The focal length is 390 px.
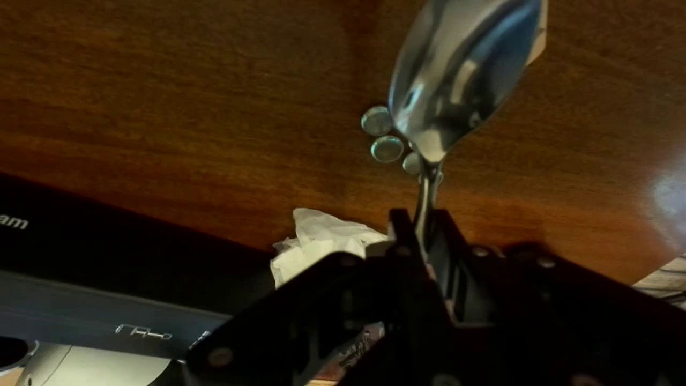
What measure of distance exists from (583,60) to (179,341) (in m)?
0.330

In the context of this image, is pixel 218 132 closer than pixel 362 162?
Yes

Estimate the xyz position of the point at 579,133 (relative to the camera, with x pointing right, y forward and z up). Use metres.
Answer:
(0.161, 0.272, 0.042)

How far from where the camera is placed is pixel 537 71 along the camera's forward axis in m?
0.230

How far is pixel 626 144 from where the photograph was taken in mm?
284

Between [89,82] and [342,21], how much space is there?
0.135 meters

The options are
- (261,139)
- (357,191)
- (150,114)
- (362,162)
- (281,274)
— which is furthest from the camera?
(281,274)

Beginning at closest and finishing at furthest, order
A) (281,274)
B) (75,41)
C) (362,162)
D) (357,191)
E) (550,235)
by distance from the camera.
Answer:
(75,41), (362,162), (357,191), (281,274), (550,235)

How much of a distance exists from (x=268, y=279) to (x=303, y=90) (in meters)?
0.168

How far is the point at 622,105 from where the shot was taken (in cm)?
25.7

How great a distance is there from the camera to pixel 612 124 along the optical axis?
26.8 cm

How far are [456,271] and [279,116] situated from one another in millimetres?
146

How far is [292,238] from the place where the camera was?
1.078 feet

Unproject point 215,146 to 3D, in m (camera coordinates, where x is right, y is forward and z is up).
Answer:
(-0.082, 0.246, 0.030)

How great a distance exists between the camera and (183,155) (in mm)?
249

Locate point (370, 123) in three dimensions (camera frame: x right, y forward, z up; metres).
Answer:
(0.015, 0.240, 0.044)

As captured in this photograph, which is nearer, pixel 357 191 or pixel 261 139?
pixel 261 139

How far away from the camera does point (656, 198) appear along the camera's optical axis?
1.118 feet

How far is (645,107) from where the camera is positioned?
26.0 centimetres

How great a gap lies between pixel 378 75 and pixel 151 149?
0.477ft

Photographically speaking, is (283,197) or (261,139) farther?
(283,197)

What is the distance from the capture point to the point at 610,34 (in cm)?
21.7

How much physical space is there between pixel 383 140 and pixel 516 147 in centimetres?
9.9
